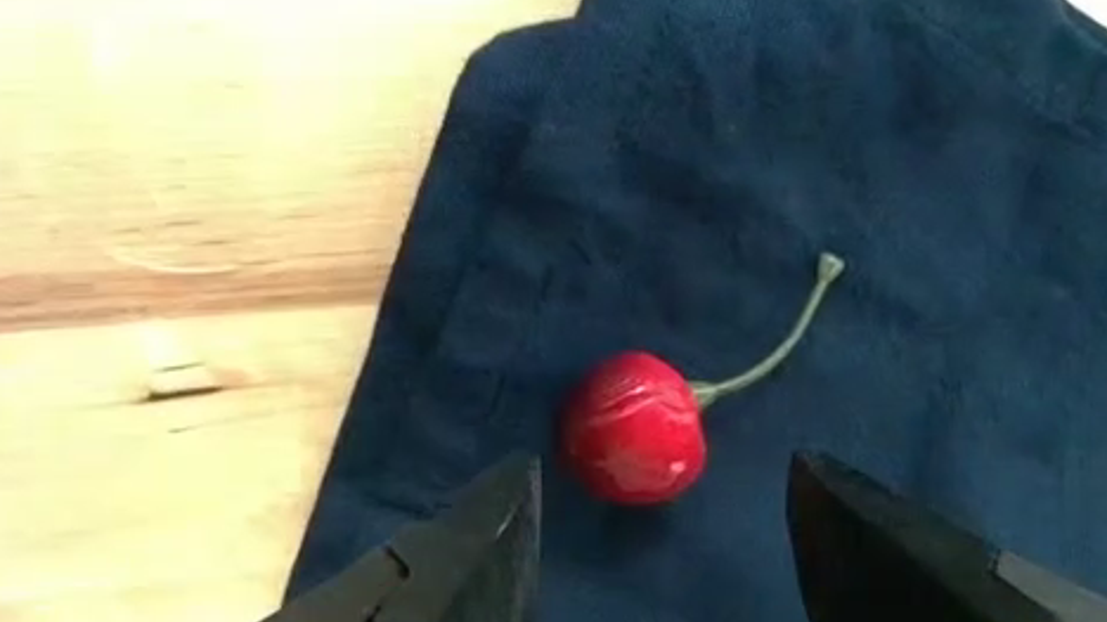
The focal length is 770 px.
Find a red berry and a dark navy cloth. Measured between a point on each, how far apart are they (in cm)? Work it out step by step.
Red berry: pixel (632, 429), depth ≈ 11.0 cm
Dark navy cloth: pixel (817, 88), depth ≈ 11.0 cm
Difference across the image ≈ 5.6 cm
Depth difference = 11.0 - 11.0 = 0.0 cm
Distance = √(difference across the image² + depth difference²) = √(5.6² + 0.0²) = 5.6 cm
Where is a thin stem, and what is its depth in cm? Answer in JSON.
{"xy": [706, 389], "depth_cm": 12.1}
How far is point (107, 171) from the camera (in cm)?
10.8
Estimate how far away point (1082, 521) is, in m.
0.134
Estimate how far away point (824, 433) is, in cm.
12.7
